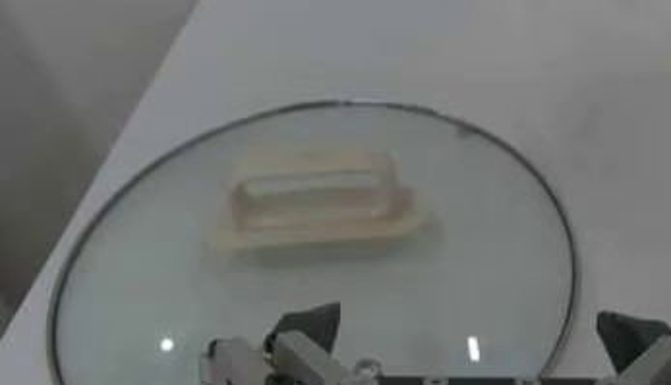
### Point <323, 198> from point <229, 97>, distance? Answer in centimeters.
18.7

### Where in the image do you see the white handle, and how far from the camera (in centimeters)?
<316, 200>, 33.5 cm

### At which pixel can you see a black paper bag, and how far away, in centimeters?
not found

